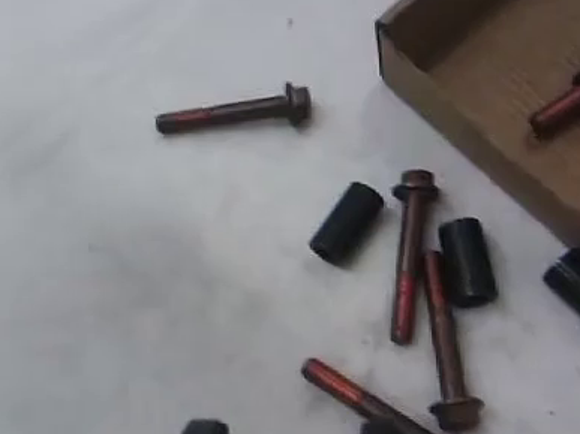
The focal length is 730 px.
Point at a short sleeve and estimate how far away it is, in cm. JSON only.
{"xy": [346, 220], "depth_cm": 30.6}
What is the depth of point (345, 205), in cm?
30.9
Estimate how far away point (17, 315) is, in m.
0.328
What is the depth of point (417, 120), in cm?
33.4
